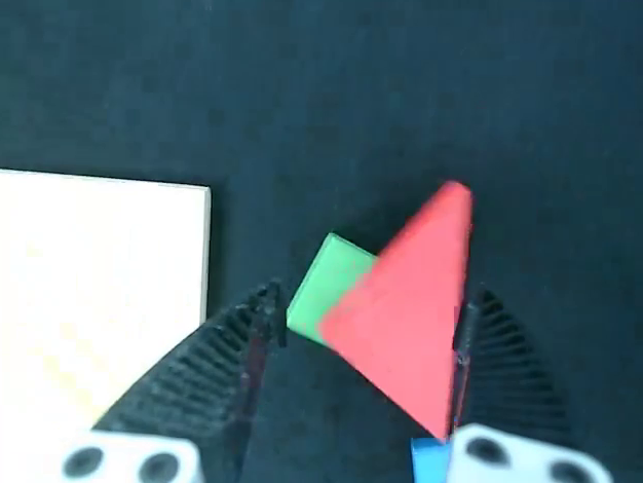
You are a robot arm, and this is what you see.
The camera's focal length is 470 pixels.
The red triangle at (x=411, y=324) and the point at (x=118, y=448): distance?
Answer:
About 3.9 inches
Find the distance between the point at (x=193, y=156) and the point at (x=417, y=93).
Answer:
About 3.2 inches
what depth is the red triangle at (x=411, y=324) at
Answer:
About 6.0 inches
Measure how far the point at (x=158, y=32) and the point at (x=239, y=141) are from each other.
Answer:
About 1.7 inches
From the camera, how far is the point at (x=602, y=61)?
Answer:
About 6.4 inches
What's the depth to the point at (x=118, y=448)?
Answer:
About 3.0 inches
Is the point at (x=413, y=142) more than 4 inches from where the picture was taken?
Answer:
Yes
The point at (x=417, y=93): less than 4 inches from camera?
Answer:
No
